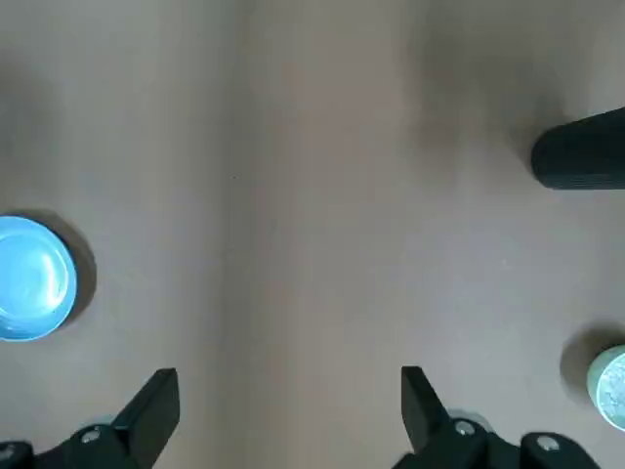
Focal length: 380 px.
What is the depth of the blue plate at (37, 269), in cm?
61.9
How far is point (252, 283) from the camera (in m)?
0.610
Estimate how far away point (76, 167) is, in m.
0.596
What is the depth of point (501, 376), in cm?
61.8
